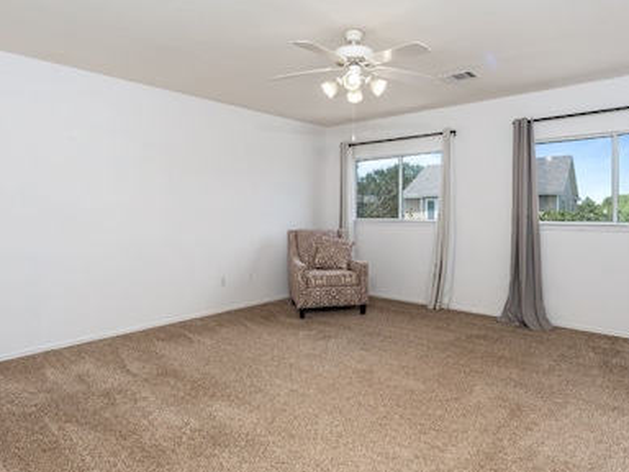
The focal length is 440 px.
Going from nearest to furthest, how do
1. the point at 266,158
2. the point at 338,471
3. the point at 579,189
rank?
the point at 338,471 < the point at 579,189 < the point at 266,158

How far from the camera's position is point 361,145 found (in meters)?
6.26

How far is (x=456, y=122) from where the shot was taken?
527 cm

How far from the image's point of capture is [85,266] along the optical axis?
14.0 ft

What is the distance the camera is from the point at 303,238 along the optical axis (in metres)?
5.75

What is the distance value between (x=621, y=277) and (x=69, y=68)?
5.50 meters

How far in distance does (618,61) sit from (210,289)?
4663 millimetres

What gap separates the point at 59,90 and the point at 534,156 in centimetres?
467

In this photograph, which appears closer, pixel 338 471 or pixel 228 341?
pixel 338 471

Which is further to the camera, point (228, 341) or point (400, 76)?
point (228, 341)

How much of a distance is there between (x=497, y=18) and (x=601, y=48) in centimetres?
115

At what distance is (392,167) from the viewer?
6171 millimetres

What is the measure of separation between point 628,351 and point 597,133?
6.88 ft

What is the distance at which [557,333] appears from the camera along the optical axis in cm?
433

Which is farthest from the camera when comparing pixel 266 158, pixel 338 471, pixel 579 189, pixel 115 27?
pixel 266 158

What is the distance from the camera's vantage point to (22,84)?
3.80 meters

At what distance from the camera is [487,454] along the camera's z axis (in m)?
2.24

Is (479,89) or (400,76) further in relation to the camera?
(479,89)

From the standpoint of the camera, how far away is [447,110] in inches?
210

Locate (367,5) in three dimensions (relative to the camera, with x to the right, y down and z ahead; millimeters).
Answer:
(333, -1421, 2663)

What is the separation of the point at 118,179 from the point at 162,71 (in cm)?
114

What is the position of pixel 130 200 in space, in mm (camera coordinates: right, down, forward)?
(-1828, -364, 4551)

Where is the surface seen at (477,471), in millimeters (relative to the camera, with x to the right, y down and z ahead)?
(773, 1102, 2104)
